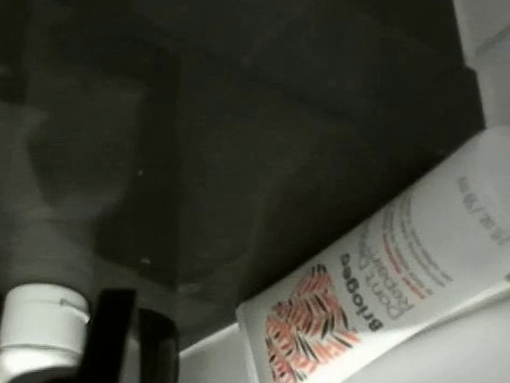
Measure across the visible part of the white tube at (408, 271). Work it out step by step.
Actual size ≈ 3.1 cm
Edge pixels: (369, 217), (444, 320)
Size in pixels = √((444 - 369)² + (320 - 217)²) = 127 px
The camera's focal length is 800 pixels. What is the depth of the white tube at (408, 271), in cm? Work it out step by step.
Distance = focal length × actual size / size in pixels = 800 × 3.1 / 127 = 19.5 cm
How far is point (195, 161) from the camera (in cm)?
19.7
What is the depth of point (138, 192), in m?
0.210
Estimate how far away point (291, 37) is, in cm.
18.2
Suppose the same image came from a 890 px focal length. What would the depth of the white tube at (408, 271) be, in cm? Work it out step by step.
Distance = focal length × actual size / size in pixels = 890 × 3.1 / 127 = 21.7 cm
